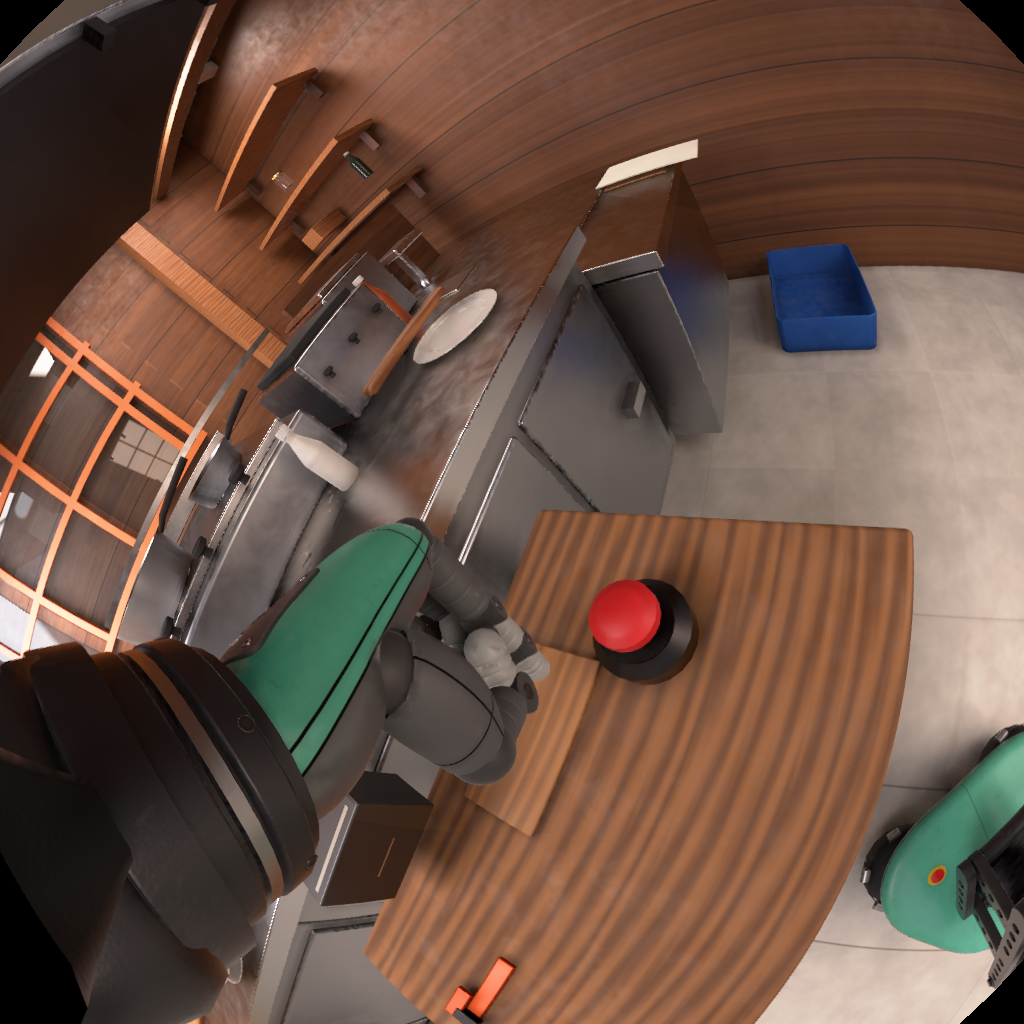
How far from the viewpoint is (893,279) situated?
113.1cm

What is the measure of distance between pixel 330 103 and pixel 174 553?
2.541 meters

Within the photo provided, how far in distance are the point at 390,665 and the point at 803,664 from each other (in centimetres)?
38.2

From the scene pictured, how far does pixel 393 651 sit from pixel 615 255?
1.076 m

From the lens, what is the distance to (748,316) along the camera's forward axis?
5.261 ft

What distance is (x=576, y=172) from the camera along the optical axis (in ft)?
5.120

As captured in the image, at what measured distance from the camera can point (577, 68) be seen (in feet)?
3.331

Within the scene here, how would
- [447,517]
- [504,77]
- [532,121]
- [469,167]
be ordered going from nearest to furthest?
1. [447,517]
2. [504,77]
3. [532,121]
4. [469,167]

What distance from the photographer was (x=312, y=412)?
0.975 metres

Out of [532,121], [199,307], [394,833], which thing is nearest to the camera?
[394,833]

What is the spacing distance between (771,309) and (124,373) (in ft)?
12.248

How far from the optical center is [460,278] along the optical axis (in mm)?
877

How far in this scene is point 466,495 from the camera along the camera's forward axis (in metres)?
0.661

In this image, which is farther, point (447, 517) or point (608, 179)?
point (608, 179)

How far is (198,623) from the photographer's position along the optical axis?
0.616 meters

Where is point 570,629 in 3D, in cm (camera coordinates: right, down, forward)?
(7.0, 14.0, 47.2)

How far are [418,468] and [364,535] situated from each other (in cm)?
51.7

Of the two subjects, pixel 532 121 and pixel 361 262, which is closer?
pixel 361 262

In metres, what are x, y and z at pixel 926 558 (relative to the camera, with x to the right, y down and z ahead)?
(1.224, 0.137, 0.761)

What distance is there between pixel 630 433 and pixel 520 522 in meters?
0.508

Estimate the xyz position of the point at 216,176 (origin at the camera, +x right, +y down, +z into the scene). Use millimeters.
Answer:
(-2274, -2581, 1791)

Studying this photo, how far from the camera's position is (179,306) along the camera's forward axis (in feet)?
6.182
